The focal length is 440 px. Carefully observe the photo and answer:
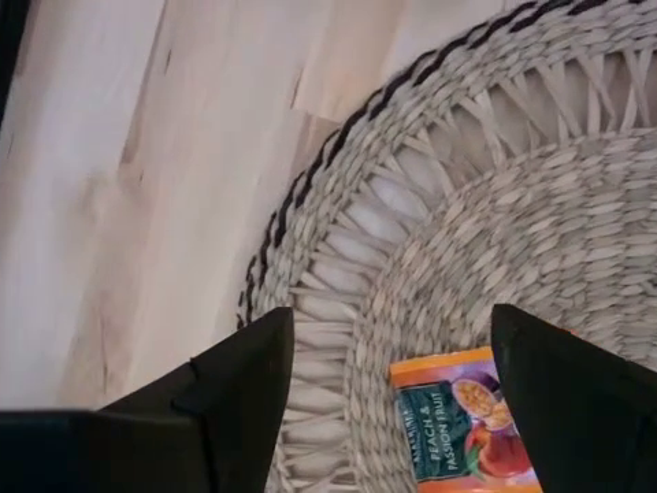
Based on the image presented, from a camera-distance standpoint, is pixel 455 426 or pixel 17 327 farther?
pixel 17 327

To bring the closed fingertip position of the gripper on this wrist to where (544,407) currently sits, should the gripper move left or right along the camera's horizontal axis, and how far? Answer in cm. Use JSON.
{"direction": "right", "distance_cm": 2.3}

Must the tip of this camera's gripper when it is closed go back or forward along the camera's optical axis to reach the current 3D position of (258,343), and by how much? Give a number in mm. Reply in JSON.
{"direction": "back", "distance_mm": 25}

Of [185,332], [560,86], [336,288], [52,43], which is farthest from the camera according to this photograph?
[52,43]

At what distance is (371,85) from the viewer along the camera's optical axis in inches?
8.24

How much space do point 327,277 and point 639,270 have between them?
5.21 inches

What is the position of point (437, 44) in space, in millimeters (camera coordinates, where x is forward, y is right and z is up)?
(199, 50, 92)

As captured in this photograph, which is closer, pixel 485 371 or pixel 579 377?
pixel 579 377

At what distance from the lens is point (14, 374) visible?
0.286 meters

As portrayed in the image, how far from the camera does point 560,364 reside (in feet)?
0.242

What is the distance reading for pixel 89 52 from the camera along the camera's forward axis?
0.862ft

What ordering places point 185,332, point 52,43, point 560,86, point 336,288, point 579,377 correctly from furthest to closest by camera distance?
point 52,43 > point 185,332 > point 336,288 > point 560,86 > point 579,377

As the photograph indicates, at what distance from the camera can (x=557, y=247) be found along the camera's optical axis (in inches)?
7.04

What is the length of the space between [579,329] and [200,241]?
0.187m

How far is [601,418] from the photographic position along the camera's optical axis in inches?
2.51

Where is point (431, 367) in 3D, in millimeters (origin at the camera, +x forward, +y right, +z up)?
(193, 46, -54)

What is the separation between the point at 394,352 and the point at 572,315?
7.7 centimetres

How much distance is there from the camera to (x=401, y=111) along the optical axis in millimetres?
199

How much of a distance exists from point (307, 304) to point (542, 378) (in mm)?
146

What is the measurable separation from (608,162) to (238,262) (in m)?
0.176

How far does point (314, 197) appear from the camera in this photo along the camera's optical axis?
0.705ft

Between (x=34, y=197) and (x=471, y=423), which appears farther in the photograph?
(x=34, y=197)

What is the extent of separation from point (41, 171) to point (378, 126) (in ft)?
0.682

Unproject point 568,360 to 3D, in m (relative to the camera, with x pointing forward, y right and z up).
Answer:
(0.073, 0.041, -0.020)

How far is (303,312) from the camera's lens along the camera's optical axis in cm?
21.8

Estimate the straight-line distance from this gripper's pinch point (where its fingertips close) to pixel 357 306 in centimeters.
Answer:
10.0

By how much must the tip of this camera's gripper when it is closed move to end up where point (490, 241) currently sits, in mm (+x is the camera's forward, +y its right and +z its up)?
(79, 53, 22)
